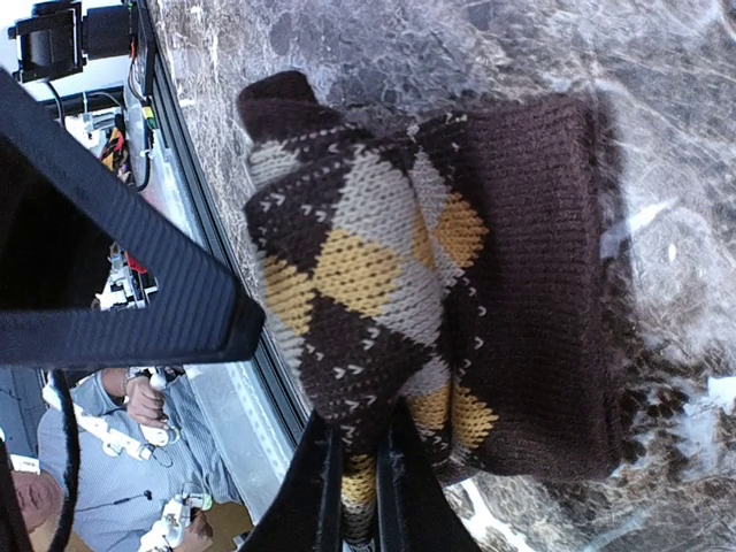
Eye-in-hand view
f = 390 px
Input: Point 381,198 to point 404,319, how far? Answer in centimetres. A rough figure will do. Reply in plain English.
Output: Point 404,319 lies at a distance from point 381,198 of about 2 cm.
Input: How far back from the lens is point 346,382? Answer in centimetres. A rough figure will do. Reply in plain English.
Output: In camera coordinates, point 346,382 has a depth of 7 cm.
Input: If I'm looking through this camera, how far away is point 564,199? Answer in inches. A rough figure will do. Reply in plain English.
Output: From the viewpoint of this photo, point 564,199 is 2 in away.
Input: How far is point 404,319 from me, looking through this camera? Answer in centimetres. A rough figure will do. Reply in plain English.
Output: The range from the camera to point 404,319 is 6 cm.
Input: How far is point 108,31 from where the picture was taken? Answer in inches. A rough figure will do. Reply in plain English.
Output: The estimated depth of point 108,31 from the camera is 12 in.
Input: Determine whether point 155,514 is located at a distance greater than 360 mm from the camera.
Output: yep
